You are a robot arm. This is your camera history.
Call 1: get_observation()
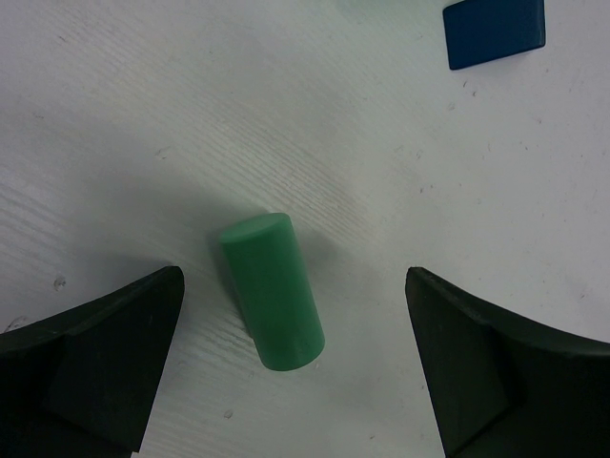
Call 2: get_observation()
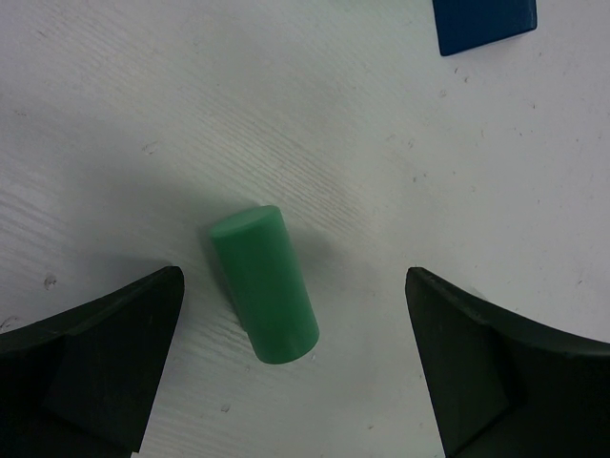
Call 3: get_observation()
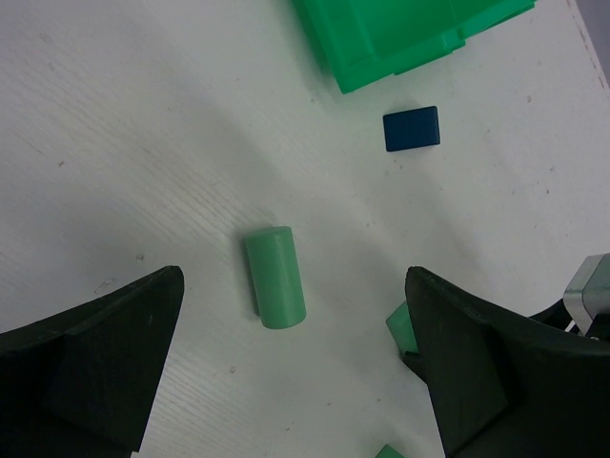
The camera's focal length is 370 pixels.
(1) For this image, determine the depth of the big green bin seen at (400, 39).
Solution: 22.2 cm
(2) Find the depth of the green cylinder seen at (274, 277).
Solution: 21.9 cm
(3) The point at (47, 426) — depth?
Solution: 7.6 cm
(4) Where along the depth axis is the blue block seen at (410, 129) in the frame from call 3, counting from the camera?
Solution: 28.9 cm
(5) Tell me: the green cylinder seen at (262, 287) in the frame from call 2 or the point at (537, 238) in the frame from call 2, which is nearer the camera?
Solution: The green cylinder seen at (262, 287) in the frame from call 2
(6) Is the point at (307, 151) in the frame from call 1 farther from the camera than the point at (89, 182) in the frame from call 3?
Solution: No
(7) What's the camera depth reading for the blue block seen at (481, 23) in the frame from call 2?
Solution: 17.0 cm
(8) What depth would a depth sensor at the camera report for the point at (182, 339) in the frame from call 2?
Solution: 15.5 cm
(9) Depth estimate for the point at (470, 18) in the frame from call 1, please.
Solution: 17.3 cm
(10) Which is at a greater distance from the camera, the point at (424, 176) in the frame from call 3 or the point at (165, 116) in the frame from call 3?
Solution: The point at (424, 176) in the frame from call 3
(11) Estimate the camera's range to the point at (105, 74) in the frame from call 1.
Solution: 12.9 cm
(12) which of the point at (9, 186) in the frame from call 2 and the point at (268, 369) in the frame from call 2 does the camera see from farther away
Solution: The point at (268, 369) in the frame from call 2
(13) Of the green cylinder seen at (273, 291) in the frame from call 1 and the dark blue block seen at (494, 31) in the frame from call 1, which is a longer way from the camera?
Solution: The dark blue block
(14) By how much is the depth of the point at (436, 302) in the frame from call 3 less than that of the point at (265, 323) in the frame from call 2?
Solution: 2.6 cm
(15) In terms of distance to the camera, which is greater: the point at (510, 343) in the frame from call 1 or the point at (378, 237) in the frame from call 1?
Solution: The point at (378, 237) in the frame from call 1
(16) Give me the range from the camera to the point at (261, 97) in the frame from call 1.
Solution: 15.0 cm
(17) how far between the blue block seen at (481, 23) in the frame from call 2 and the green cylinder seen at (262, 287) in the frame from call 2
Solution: 15.5 cm
